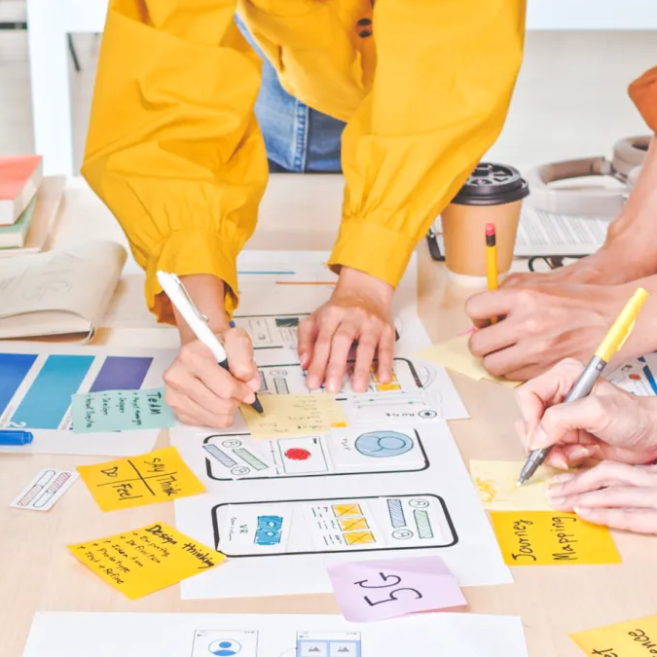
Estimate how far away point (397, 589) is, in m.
0.84
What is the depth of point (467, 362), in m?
1.23
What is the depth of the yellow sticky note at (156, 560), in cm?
87.9
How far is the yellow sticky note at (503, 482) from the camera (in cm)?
97.9
